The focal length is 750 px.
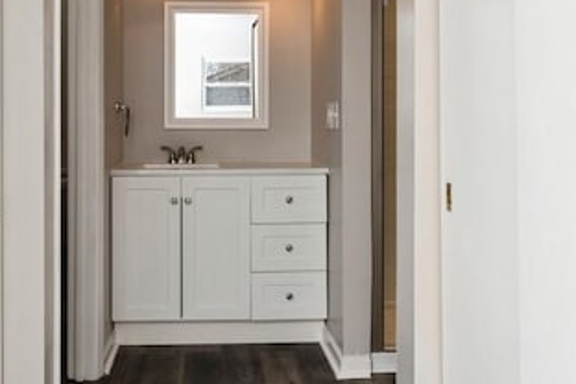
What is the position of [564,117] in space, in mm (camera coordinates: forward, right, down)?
(1533, 541, -151)

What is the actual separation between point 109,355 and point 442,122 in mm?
2226

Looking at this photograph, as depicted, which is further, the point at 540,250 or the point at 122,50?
the point at 122,50

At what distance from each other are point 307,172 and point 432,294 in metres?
1.69

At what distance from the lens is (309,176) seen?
4005 mm

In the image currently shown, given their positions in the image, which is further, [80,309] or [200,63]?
[200,63]

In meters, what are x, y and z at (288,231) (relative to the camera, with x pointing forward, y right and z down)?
(4.02, 0.00, 0.21)

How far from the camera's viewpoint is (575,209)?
150cm

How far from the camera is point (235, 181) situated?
3.97 meters

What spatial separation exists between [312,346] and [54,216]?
2092mm

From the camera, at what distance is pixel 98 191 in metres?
3.40

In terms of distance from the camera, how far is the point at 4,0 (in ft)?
7.06

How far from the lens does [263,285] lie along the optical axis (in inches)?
159

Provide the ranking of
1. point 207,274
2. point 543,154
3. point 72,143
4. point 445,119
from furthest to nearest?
point 207,274 → point 72,143 → point 445,119 → point 543,154

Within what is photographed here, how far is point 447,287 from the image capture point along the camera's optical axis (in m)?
2.33

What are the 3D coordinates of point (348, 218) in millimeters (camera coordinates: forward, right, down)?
(3546, 272, 119)

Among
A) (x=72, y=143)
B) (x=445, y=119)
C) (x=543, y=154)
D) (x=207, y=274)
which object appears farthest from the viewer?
(x=207, y=274)

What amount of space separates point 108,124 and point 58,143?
4.59 ft

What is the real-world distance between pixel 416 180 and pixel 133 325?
2.20m

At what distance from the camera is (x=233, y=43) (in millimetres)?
4475

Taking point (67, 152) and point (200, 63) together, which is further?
point (200, 63)

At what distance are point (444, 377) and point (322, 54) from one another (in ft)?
7.04

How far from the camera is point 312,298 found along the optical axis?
407 centimetres
